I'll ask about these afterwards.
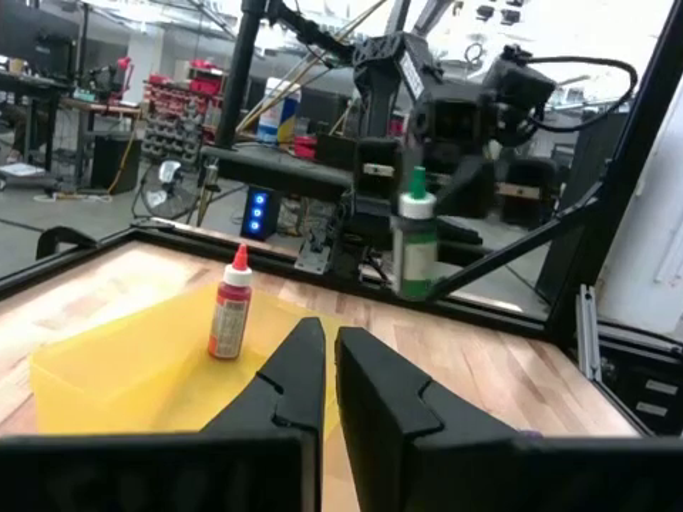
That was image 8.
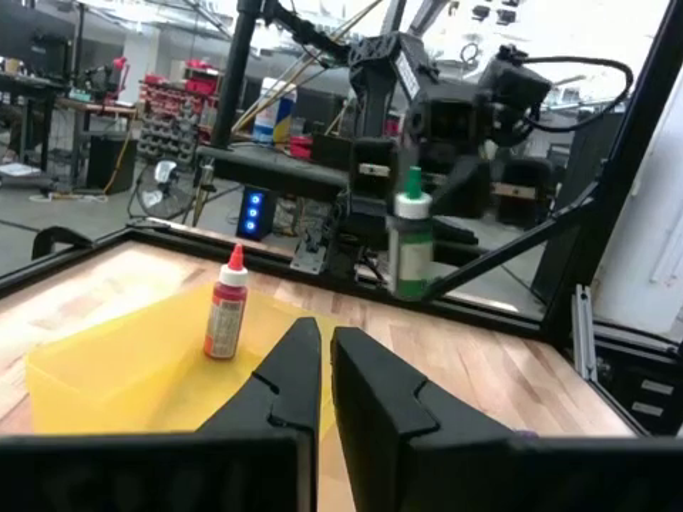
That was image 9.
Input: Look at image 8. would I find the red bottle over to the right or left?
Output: Left.
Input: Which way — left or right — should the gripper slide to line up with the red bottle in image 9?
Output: Left.
